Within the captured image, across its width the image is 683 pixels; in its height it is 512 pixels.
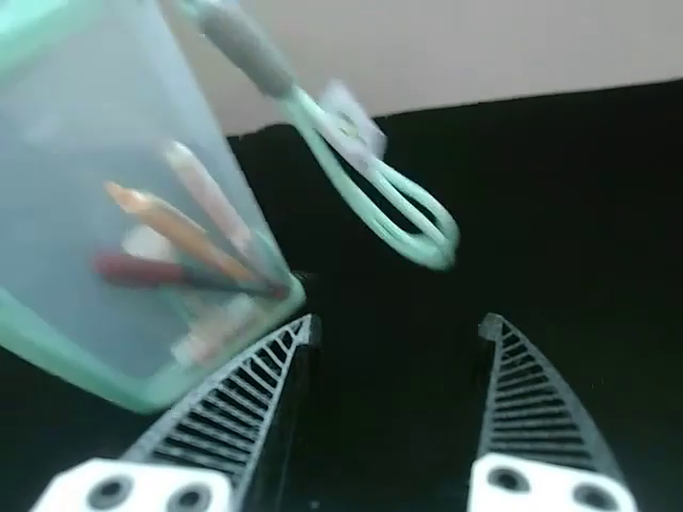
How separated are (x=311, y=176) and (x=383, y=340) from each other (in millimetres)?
223

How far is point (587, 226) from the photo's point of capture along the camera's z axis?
0.346 m

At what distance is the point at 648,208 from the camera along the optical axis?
0.336 metres

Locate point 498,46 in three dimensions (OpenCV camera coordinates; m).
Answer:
(0.129, -0.163, 0.393)

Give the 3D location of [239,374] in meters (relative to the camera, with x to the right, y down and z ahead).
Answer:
(-0.023, 0.029, 0.112)

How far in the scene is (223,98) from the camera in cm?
52.5

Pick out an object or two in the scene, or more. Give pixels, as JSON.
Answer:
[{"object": "orange pencil", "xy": [161, 219]}, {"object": "red pen", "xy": [151, 273]}]

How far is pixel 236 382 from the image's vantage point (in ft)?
0.352

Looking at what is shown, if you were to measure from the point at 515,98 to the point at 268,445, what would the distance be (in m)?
0.419

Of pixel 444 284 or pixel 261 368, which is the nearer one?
pixel 261 368

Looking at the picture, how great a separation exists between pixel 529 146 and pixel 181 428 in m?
0.397

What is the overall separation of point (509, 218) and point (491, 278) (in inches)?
2.32

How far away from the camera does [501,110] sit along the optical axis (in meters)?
0.446

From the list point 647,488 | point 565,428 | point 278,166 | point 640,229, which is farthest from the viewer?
point 278,166

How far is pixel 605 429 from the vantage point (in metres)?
0.259

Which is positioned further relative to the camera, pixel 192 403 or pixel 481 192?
pixel 481 192

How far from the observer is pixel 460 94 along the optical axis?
44.5 cm

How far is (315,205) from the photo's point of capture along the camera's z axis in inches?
18.83
